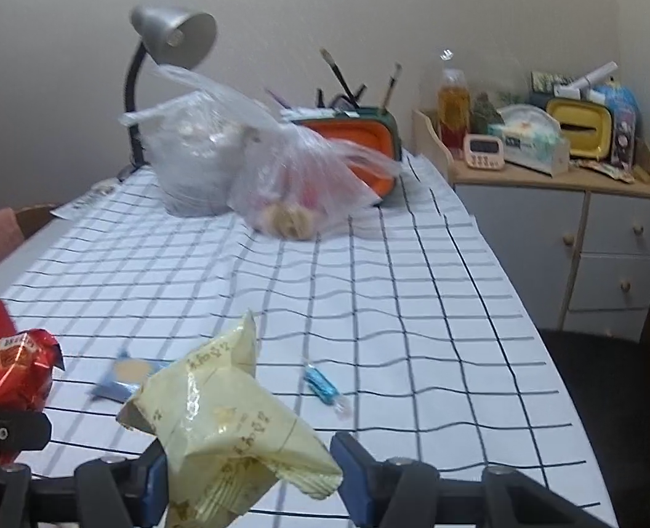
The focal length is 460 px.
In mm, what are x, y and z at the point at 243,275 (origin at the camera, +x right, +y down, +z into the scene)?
(-97, 13, 543)

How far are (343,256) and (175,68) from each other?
336mm

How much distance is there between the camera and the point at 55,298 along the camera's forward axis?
21.12 inches

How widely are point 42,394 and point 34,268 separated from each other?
1.756 feet

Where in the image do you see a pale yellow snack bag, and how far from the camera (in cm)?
[224,439], 11.1 cm

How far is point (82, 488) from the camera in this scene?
2.76 inches

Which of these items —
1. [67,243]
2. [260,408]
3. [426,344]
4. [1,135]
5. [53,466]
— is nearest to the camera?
[260,408]

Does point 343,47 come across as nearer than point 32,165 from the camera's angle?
Yes

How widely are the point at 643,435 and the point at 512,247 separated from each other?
17.45 inches

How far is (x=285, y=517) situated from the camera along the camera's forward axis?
0.853 feet

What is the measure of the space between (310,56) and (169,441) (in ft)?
3.442

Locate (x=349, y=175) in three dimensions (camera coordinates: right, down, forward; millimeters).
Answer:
(34, -117, 596)

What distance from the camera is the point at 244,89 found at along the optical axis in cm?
104.6

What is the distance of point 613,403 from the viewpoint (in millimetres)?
727

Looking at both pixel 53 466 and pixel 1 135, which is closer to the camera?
pixel 53 466

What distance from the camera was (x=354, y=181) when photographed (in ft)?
1.963

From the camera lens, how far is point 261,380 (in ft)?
1.260

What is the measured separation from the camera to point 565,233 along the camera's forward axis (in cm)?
83.6
